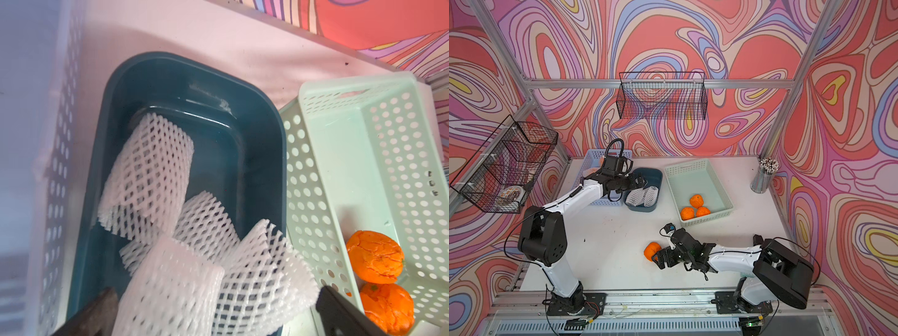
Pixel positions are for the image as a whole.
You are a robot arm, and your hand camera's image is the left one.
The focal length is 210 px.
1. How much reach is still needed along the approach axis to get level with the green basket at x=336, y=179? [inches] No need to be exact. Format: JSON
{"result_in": 9}
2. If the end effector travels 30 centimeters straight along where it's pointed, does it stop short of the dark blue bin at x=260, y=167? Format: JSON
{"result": false}
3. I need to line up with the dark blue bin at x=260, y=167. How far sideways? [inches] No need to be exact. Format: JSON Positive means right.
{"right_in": 2}
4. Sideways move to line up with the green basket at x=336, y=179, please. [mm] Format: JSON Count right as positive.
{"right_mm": 189}
